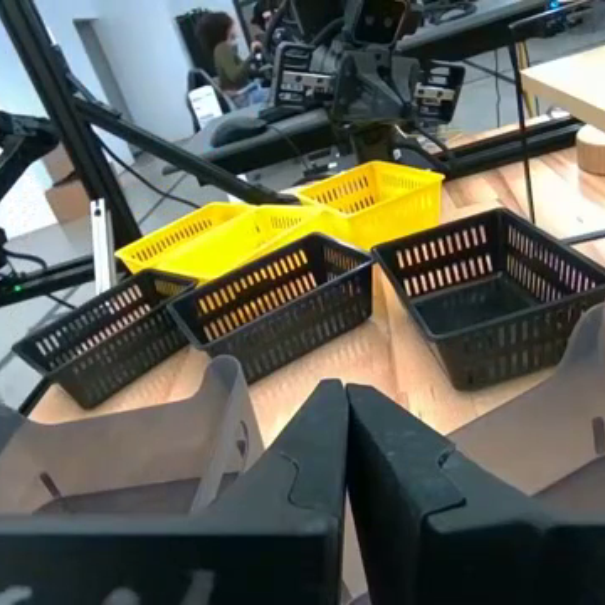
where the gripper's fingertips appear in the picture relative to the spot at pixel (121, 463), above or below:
above
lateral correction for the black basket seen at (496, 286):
right
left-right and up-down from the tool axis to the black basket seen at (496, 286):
right 15 centimetres, down 8 centimetres
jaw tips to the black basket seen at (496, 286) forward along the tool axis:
32 centimetres
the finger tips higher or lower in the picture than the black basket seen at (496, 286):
lower
